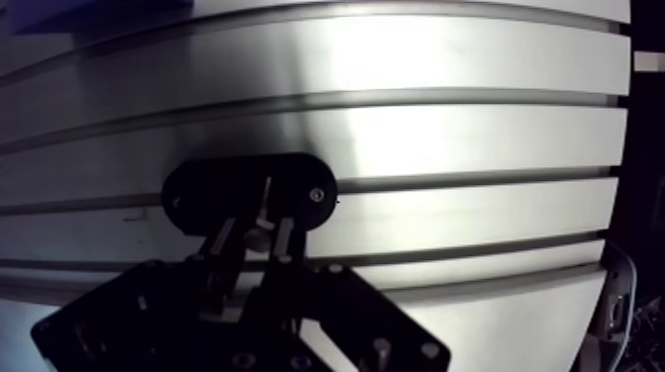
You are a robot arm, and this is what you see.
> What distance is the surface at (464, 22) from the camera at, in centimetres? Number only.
18.2
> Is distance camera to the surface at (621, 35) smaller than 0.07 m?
no
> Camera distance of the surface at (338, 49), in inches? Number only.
7.4
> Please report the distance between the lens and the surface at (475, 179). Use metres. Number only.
0.220
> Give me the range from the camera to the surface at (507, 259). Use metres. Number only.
0.237
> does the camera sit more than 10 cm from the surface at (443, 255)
yes
